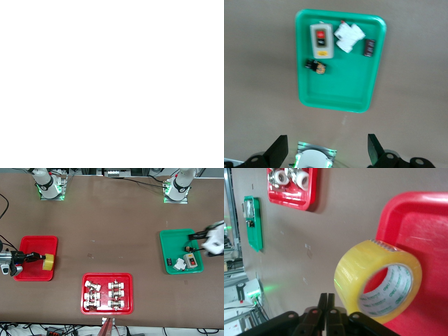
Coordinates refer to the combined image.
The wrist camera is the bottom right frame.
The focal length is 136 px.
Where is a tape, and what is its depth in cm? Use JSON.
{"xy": [364, 259], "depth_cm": 16.3}
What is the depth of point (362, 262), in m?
0.16
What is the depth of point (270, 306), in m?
0.93
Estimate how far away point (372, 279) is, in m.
0.23
